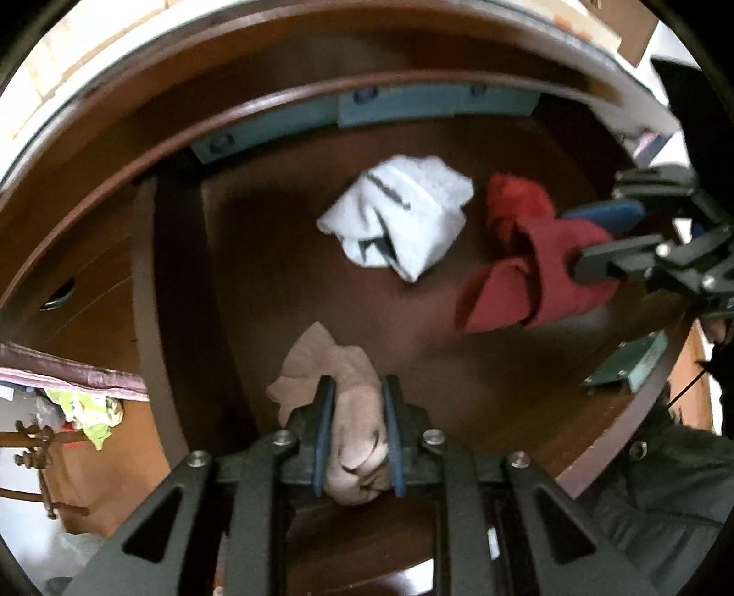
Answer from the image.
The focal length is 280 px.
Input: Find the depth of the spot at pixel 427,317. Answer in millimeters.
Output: about 172 millimetres
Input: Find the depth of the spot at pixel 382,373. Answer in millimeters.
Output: about 162 millimetres
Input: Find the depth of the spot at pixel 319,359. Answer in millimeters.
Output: about 139 millimetres
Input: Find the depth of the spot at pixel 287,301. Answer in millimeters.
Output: about 170 millimetres
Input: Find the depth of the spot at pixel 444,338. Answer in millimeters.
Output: about 170 millimetres
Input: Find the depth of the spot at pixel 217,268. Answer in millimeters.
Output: about 174 millimetres
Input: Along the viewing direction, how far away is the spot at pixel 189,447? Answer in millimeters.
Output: about 79 millimetres
